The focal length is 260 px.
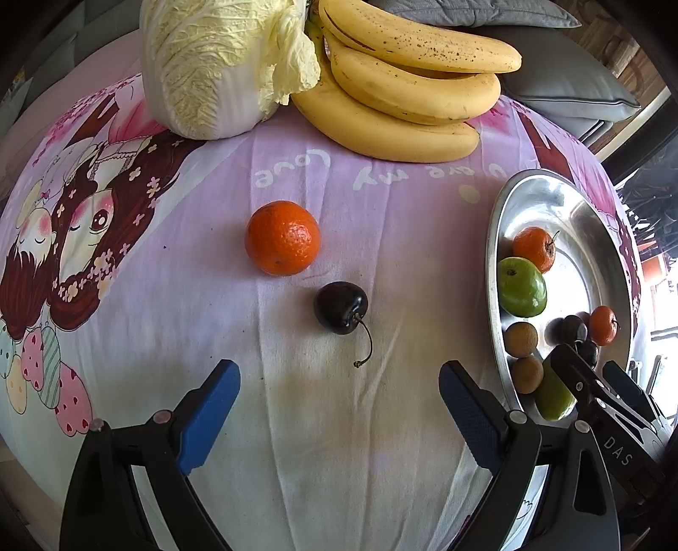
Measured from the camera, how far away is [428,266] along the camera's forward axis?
15.3 centimetres

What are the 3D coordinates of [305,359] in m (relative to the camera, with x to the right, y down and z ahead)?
(-0.017, 0.036, 0.135)

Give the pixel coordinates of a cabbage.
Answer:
[220,63]

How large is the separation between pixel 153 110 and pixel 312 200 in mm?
140

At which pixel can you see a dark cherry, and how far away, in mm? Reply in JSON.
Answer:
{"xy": [341, 308], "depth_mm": 128}

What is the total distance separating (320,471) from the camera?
4.66 inches

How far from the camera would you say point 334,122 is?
14.6cm

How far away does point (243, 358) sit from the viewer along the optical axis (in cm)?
13.1

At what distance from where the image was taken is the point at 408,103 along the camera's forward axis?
0.13 metres

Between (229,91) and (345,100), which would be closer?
(229,91)

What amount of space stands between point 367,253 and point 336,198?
4.1 centimetres

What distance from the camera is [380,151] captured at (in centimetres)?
16.2

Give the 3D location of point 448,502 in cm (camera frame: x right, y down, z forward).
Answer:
(7.2, 13.7, 11.5)

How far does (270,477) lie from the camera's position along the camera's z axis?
11.5cm

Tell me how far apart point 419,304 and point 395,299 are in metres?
0.01

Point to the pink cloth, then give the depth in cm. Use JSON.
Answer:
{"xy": [381, 204], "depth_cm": 16.1}

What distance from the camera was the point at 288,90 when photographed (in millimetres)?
102

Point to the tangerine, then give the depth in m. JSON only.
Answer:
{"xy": [282, 237], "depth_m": 0.117}

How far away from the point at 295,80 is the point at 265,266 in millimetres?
98

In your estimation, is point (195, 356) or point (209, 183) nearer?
point (195, 356)

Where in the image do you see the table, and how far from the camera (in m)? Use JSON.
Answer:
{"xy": [339, 445], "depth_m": 0.124}

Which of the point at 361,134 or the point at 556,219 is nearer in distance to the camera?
the point at 361,134
